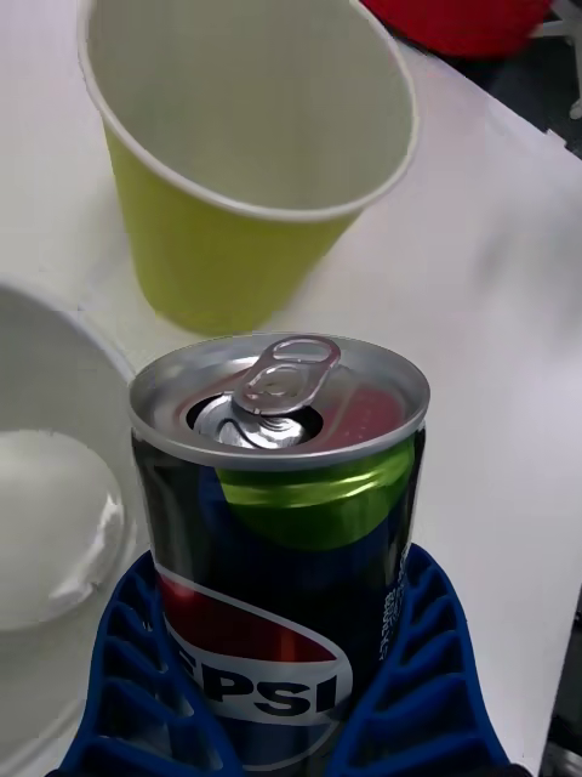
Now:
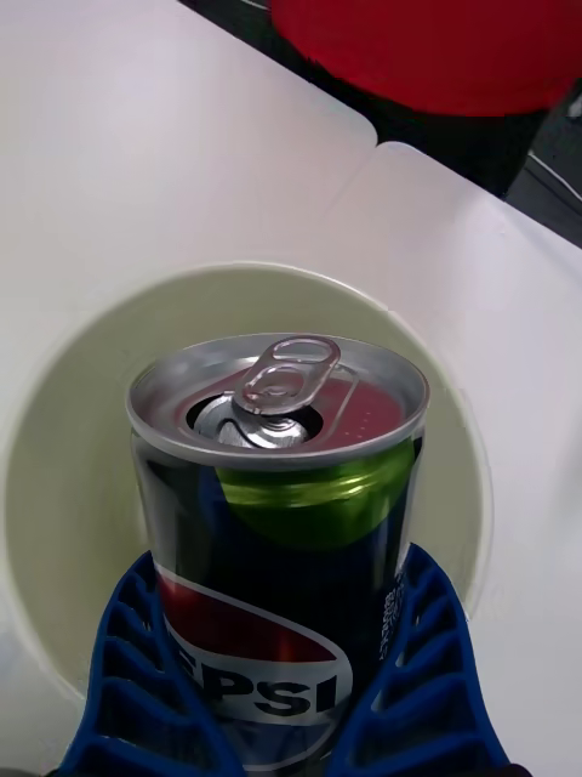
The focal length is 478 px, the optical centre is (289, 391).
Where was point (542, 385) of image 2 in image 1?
[463, 194]
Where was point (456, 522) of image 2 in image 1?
[394, 138]
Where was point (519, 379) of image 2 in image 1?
[445, 188]
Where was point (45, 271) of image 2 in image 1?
[34, 56]
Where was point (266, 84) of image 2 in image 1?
out of view
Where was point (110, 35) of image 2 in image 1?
out of view
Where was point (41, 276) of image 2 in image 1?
[31, 60]
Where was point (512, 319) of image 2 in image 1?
[440, 143]
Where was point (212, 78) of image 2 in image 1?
out of view
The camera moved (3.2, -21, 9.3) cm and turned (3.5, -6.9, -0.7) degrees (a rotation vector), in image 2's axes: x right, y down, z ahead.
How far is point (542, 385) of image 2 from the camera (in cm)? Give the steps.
Match in image 1: (463, 194)
Lens distortion: small
Without the rotation = (463, 194) rotated by (-3.5, 6.9, 0.7) degrees = (529, 221)
Parallax in y = 221 - 385 = -164 px
Pixels from centre = 221 - 391 = -170 px
Depth = (focal length * move down - pixels from centre * move ahead) / parallax = (478 * (-21) - (-170) * 9.3) / (-164) = (-10038 - (-1581)) / (-164) = -8457 / (-164) = 51.6 cm
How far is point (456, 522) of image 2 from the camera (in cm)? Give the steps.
Match in image 1: (394, 138)
Lens distortion: small
Without the rotation = (394, 138) rotated by (-3.5, 6.9, 0.7) degrees = (455, 168)
Parallax in y = 168 - 522 = -354 px
Pixels from centre = 168 - 391 = -223 px
Depth = (focal length * move down - pixels from centre * move ahead) / parallax = (478 * (-21) - (-223) * 9.3) / (-354) = (-10038 - (-2073.9)) / (-354) = -7964.1 / (-354) = 22.5 cm
